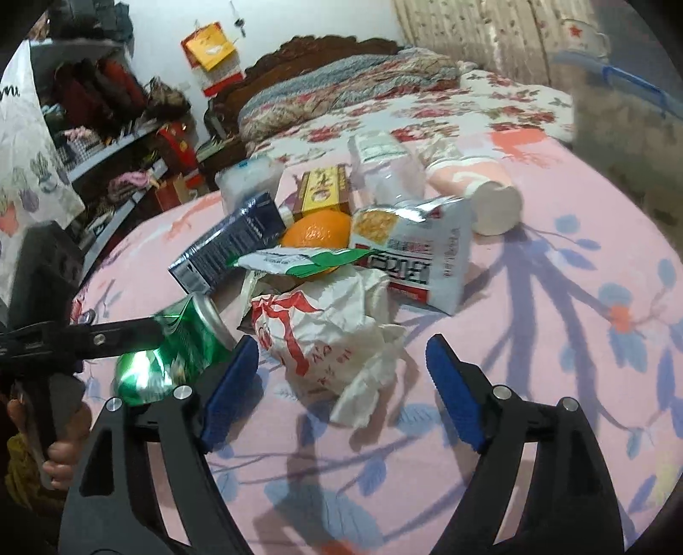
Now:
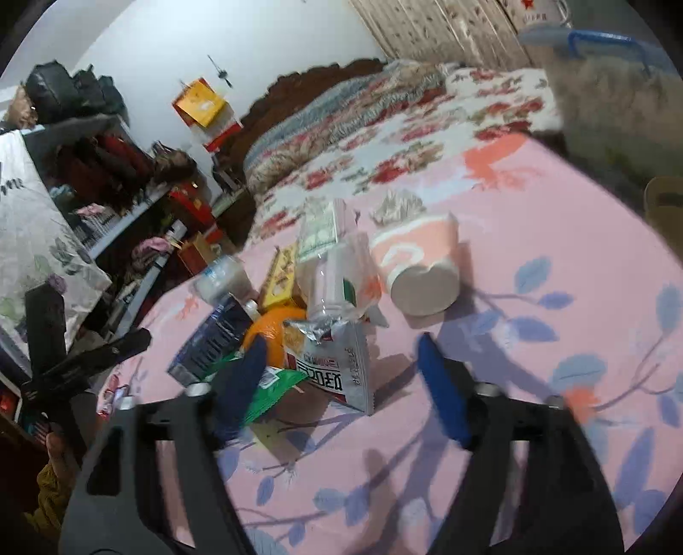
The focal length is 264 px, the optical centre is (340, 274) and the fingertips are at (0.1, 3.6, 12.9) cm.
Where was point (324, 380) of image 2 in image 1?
[407, 273]
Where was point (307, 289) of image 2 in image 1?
[370, 191]
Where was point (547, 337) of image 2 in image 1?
[588, 266]
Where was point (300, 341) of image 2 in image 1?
[387, 225]
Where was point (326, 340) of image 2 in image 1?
[433, 218]
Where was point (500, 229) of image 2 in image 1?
[534, 189]
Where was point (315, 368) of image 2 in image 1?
[401, 256]
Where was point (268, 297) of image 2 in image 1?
[307, 203]
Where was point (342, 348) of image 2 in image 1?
[448, 228]
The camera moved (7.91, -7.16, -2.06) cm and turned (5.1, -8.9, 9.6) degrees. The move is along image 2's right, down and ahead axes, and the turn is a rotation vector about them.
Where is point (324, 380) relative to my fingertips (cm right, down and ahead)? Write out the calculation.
Same point in image 1: (407, 273)
Lens distortion: small
With the camera's turn undone = (407, 273) rotated by (-5.1, 8.9, -9.6) degrees = (454, 282)
Disparity in x = 454 − 324 = 130 px
Pixels from centre = 454 − 340 = 114 px
Depth = (focal length × move right − pixels from centre × move ahead) / disparity = (264 × 7.91 − 114 × (-2.06)) / 130 = (2088.24 − (-234.84)) / 130 = 2323.08 / 130 = 17.9 cm
Right of the camera ≈ -1.2 cm
Down from the camera ≈ 7.6 cm
Offset = (right, down, depth) − fingertips = (-1.2, 7.6, 17.9) − (0.1, 3.6, 12.9) = (-1.3, 4.0, 5.0) cm
Between the fingers? no
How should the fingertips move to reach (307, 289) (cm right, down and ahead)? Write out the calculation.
Same point in image 1: (370, 191)
Lens distortion: small
With the camera's turn undone = (370, 191) rotated by (-5.1, 8.9, -9.6) degrees = (399, 207)
Disparity in x = 399 − 307 = 92 px
Pixels from centre = 399 − 340 = 59 px
Depth = (focal length × move right − pixels from centre × move ahead) / disparity = (264 × 7.91 − 59 × (-2.06)) / 92 = (2088.24 − (-121.54)) / 92 = 2209.78 / 92 = 24.0 cm
Right of the camera = (x − centre x) × depth / focal length = (307 − 340) × 24.0 / 264 = -3.0 cm
Down from the camera = (y − centre y) × depth / focal length = (289 − 274) × 24.0 / 264 = 1.4 cm
Offset = (right, down, depth) − fingertips = (-3.0, 1.4, 24.0) − (0.1, 3.6, 12.9) = (-3.1, -2.2, 11.1) cm
Between the fingers? no
